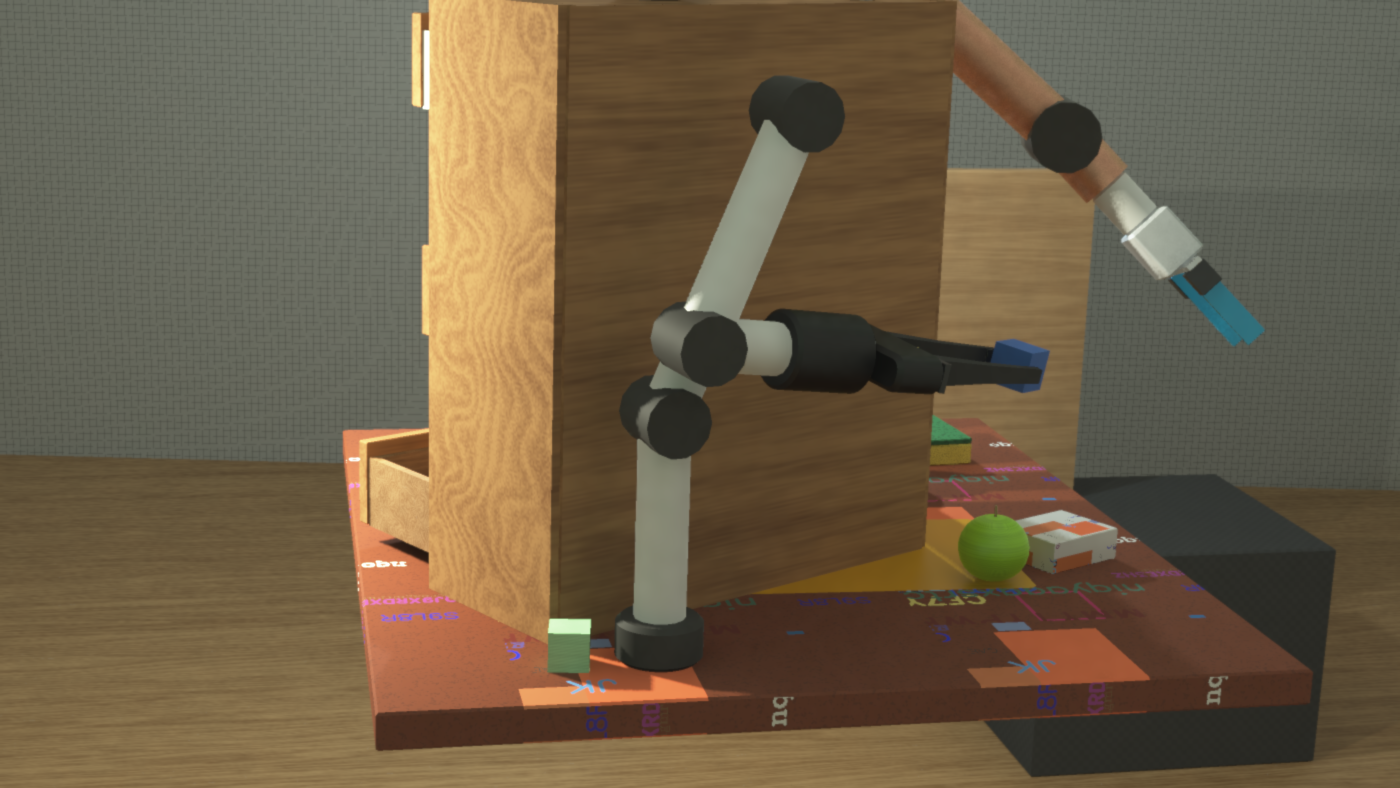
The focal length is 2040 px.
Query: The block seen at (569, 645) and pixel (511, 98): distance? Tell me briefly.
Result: Estimated: 0.42 meters.
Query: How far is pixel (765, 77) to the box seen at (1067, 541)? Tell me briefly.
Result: Roughly 0.51 meters in a straight line.
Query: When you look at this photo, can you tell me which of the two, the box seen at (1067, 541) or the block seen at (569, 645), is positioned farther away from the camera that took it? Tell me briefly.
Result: The box is more distant.
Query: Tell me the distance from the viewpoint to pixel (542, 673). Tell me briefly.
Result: I'd estimate 1.56 meters.
